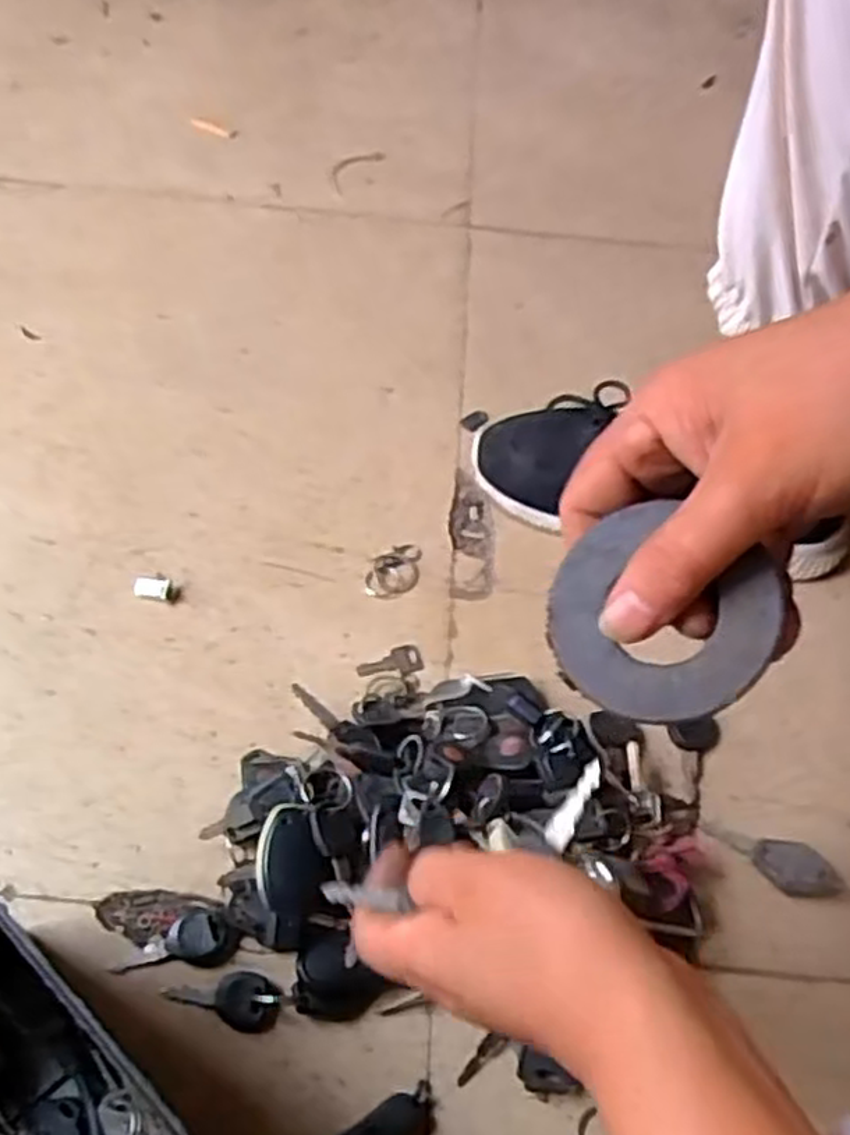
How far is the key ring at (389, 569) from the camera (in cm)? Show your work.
Edges: (365, 574), (420, 574)
Real size ~ 3.6 cm
Size in pixels = 420 - 365 = 55 px
Focal length ~ 940 px
Distance from the camera = focal length * real size / size in pixels = 940 * 3.6 / 55 = 61.5 cm
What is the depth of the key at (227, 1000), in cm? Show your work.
Edges: (173, 989), (268, 1031)
Real size ~ 5.4 cm
Size in pixels = sqrt((268 - 173)**2 + (1031 - 989)**2) = 104 px
Distance from the camera = focal length * real size / size in pixels = 940 * 5.4 / 104 = 48.8 cm
